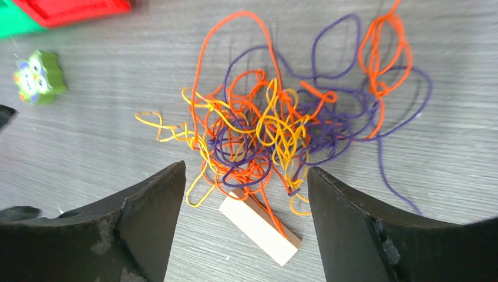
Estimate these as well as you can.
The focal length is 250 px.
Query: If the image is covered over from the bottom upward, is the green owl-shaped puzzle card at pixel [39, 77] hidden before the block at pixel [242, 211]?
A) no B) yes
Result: A
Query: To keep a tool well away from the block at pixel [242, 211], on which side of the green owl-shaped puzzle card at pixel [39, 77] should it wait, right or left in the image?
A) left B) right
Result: A
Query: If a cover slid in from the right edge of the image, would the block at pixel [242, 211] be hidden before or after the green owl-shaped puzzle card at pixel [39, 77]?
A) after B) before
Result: B
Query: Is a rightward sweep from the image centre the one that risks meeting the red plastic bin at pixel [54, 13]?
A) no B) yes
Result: A
